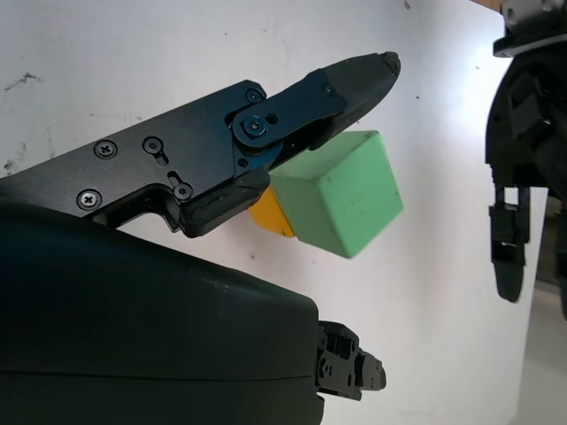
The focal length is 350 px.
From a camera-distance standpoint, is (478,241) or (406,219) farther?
(478,241)

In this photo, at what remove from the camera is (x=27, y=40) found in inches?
7.93

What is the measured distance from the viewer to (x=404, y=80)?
38.5 cm

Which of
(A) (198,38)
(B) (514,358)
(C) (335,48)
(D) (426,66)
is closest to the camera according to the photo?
(A) (198,38)

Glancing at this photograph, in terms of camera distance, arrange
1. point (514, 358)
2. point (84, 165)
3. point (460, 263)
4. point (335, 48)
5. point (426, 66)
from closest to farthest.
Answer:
point (84, 165), point (335, 48), point (426, 66), point (460, 263), point (514, 358)

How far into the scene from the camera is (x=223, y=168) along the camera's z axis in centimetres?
8.3

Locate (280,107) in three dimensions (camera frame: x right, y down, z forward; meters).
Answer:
(-0.003, -0.028, 0.092)

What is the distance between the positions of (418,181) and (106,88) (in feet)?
1.142

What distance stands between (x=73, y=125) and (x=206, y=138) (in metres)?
0.187

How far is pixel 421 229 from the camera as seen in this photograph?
1.488ft

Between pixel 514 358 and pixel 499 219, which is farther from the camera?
pixel 514 358

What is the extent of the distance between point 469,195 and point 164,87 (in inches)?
17.26

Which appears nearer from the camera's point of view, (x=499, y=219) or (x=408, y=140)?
(x=499, y=219)

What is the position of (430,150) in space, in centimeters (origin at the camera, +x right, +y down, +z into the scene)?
(17.3, -7.9, 43.2)

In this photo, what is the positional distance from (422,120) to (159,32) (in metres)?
0.303

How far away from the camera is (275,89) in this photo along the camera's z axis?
29.7 centimetres

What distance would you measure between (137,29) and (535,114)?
26.7 cm

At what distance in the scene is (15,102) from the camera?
0.202 m

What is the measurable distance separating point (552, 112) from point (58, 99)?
31.0 centimetres

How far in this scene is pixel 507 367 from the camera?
724mm

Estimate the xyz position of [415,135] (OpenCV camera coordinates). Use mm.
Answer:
(147, -93, 410)

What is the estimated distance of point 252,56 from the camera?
0.922 ft

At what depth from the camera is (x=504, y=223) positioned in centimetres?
30.3
